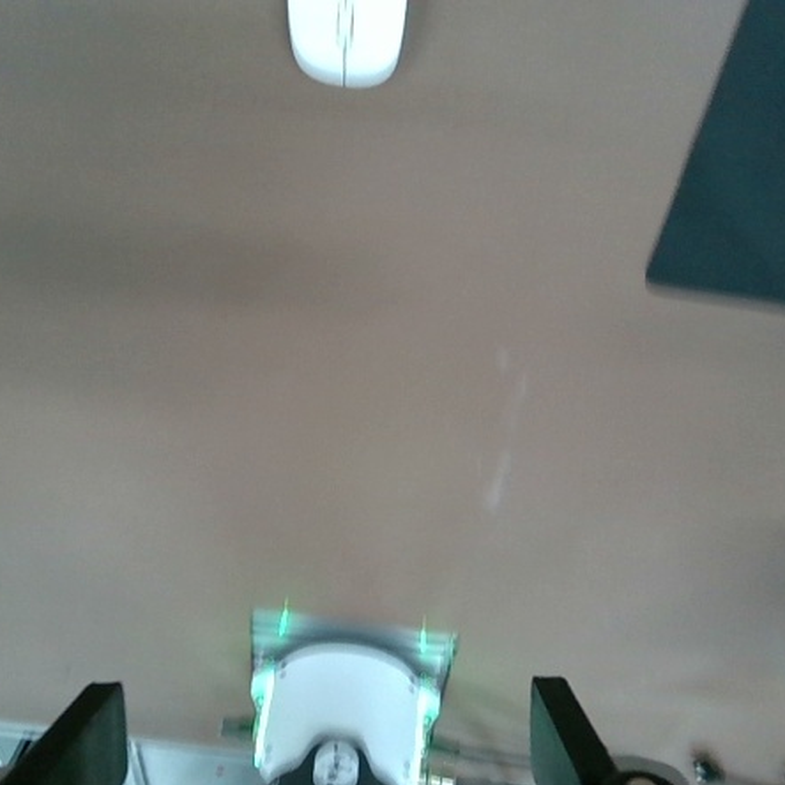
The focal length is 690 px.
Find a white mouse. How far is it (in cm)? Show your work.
Pixel: (343, 39)
Edge pixels: (292, 44), (400, 44)
Size in pixels = 400 - 292 = 108 px
Physical size ≈ 5.5 cm
Distance = focal length * physical size / size in pixels = 690 * 5.5 / 108 = 35.1 cm
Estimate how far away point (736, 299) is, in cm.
41.9
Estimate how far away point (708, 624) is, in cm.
60.4
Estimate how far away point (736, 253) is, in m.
0.40
